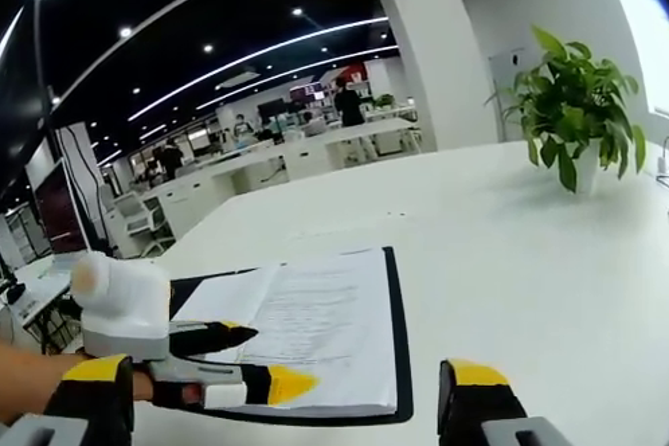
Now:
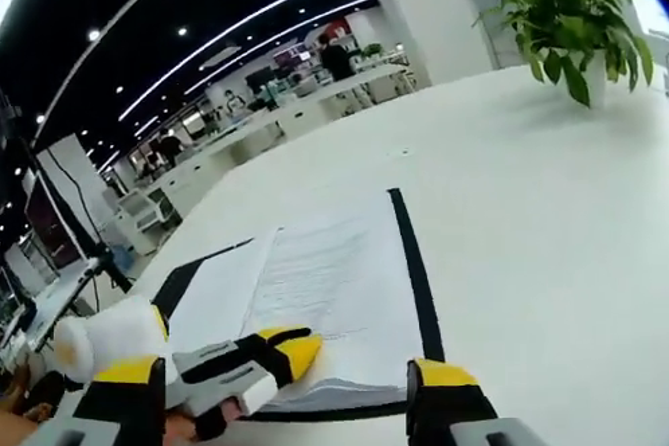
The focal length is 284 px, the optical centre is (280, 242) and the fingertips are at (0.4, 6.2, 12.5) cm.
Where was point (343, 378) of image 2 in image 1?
[328, 406]
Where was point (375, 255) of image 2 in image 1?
[363, 306]
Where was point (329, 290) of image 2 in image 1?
[321, 329]
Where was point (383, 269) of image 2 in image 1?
[369, 319]
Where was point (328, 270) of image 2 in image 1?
[319, 312]
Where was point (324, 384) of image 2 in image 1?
[310, 409]
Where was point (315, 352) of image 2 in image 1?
[302, 381]
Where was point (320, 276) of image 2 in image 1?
[312, 316]
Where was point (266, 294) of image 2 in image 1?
[262, 323]
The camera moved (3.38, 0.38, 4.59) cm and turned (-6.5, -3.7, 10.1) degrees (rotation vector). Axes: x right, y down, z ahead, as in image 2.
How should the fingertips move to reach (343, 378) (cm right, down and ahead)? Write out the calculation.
In image 1: (328, 406)
Lens distortion: too large to triangulate
Depth by eye ≈ 19.2 cm
Right of the camera ≈ 4.7 cm
Down from the camera ≈ 10.2 cm
From the fingertips = (right, down, depth) − fingertips = (4.7, 10.2, 19.2) − (0.4, 6.2, 12.5) = (4.3, 4.0, 6.7) cm
Between the fingers? no
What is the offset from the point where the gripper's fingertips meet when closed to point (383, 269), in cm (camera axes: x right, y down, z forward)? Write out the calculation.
In image 1: (369, 319)
Lens distortion: too large to triangulate
Depth by eye ≈ 26.8 cm
Right of the camera ≈ 10.2 cm
Down from the camera ≈ 2.7 cm
From the fingertips = (right, down, depth) − fingertips = (10.2, 2.7, 26.8) − (0.4, 6.2, 12.5) = (9.8, -3.5, 14.3) cm
Between the fingers? no
